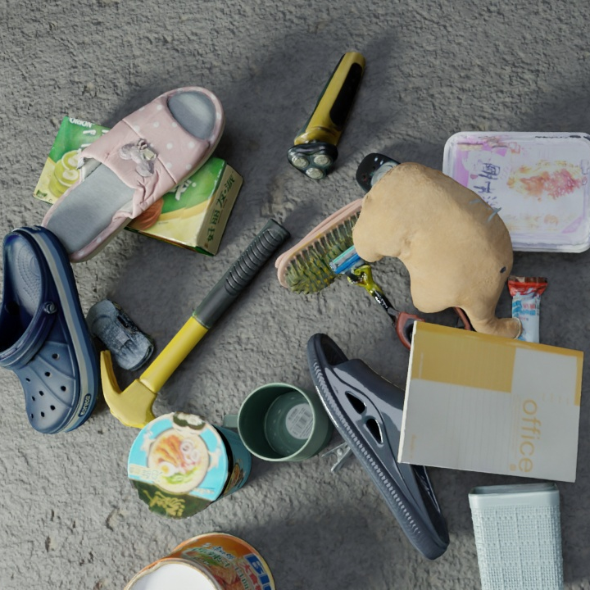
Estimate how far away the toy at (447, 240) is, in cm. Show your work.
Edges: (368, 190), (521, 332)
Physical span parallel to the image plane: about 22.1 cm
Span in pixels = sqrt((521 - 368)^2 + (332 - 190)^2) = 209 px
Focal length: about 750 px
Distance = focal length * physical span / span in pixels = 750 * 22.1 / 209 = 79.3 cm
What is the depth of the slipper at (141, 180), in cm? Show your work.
Edges: (51, 231), (216, 95)
Physical span parallel to the image plane: about 25.2 cm
Span in pixels = sqrt((216 - 51)^2 + (231 - 95)^2) = 214 px
Distance = focal length * physical span / span in pixels = 750 * 25.2 / 214 = 88.3 cm
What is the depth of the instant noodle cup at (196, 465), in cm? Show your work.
Edges: (126, 465), (251, 464)
Physical span parallel to the image plane: about 13.8 cm
Span in pixels = sqrt((251 - 126)^2 + (465 - 464)^2) = 125 px
Distance = focal length * physical span / span in pixels = 750 * 13.8 / 125 = 82.8 cm
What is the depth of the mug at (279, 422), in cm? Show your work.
Edges: (236, 427), (333, 427)
Physical span parallel to the image plane: about 10.8 cm
Span in pixels = 333 - 236 = 97 px
Distance = focal length * physical span / span in pixels = 750 * 10.8 / 97 = 83.5 cm
